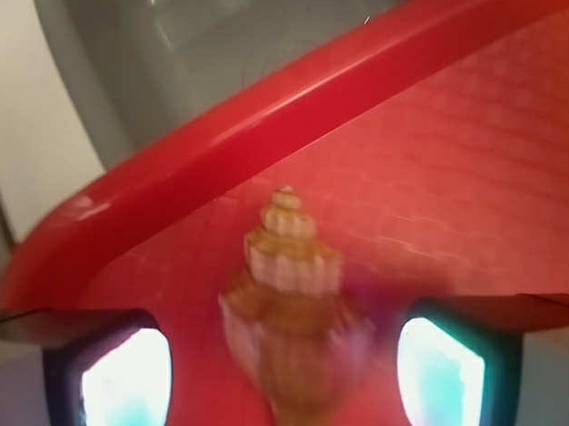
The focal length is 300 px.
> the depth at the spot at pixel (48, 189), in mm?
Around 111 millimeters.
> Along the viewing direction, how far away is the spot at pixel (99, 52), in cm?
Around 12.5 centimeters.
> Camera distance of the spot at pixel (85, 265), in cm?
Around 9.7 centimeters.
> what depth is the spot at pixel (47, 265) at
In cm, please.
Around 8.9 centimeters.
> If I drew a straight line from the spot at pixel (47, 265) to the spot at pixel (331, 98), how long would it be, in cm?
Around 10.7 centimeters.
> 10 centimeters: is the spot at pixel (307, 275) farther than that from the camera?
No.
